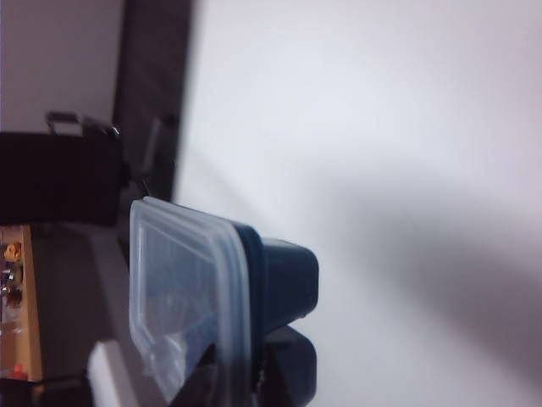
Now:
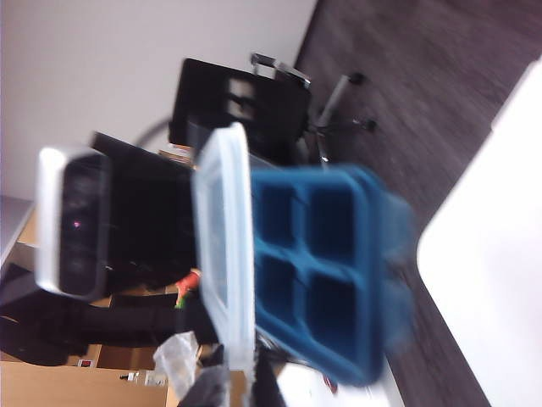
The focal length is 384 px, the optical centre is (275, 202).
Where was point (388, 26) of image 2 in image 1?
[183, 67]
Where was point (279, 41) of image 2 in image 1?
[87, 93]
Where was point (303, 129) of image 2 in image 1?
[126, 179]
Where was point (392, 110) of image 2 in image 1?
hidden
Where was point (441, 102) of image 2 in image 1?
hidden
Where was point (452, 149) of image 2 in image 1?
hidden
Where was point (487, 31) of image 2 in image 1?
hidden
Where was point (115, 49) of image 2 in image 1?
out of view
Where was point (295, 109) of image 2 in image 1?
[107, 160]
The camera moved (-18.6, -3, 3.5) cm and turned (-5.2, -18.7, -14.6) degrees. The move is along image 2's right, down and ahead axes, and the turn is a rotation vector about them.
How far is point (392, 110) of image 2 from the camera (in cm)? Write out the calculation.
Match in image 1: hidden, so can't triangulate
Depth: about 188.1 cm
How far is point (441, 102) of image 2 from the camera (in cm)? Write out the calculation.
Match in image 1: hidden, so can't triangulate
Depth: about 155.3 cm
